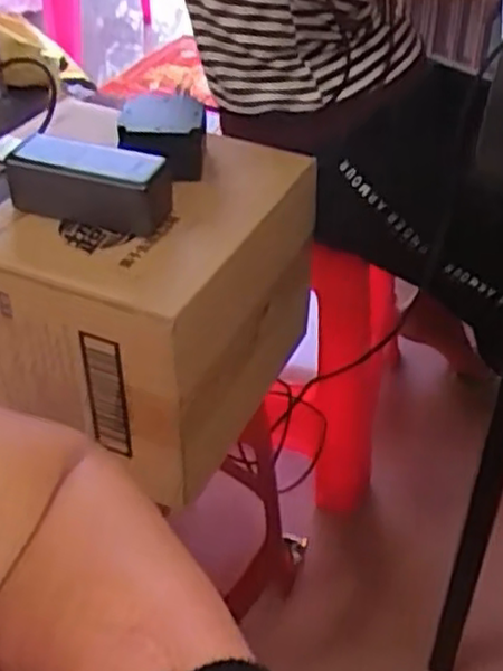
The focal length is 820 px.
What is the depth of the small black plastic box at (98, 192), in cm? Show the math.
Endpoints: (5, 169), (172, 202)
Physical size ~ 14.5 cm
Size in the image = sqrt((172 - 5)**2 + (202 - 169)**2) = 170 px
Distance from the camera = focal length * physical size / size in the image = 820 * 14.5 / 170 = 69.9 cm
